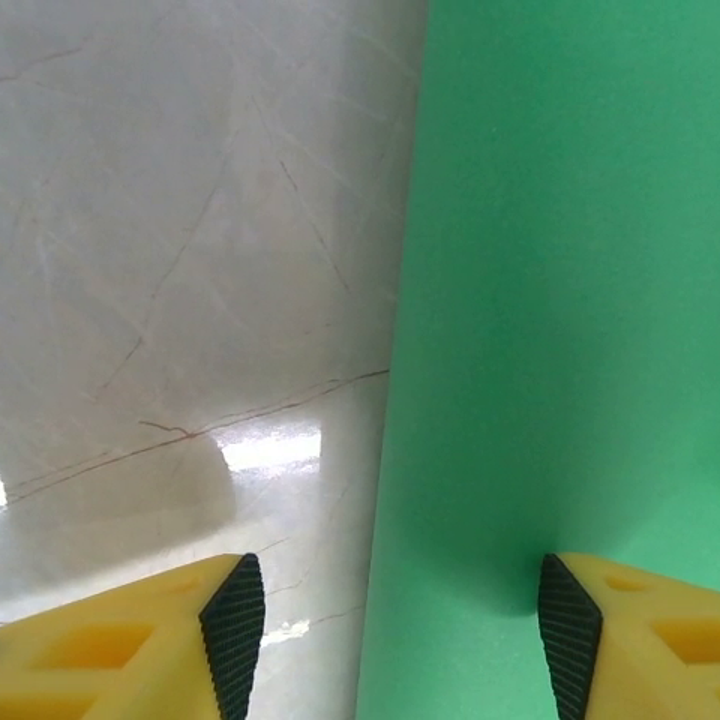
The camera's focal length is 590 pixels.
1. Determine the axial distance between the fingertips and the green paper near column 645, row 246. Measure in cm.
1.1
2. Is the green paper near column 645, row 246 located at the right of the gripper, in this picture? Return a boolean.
true
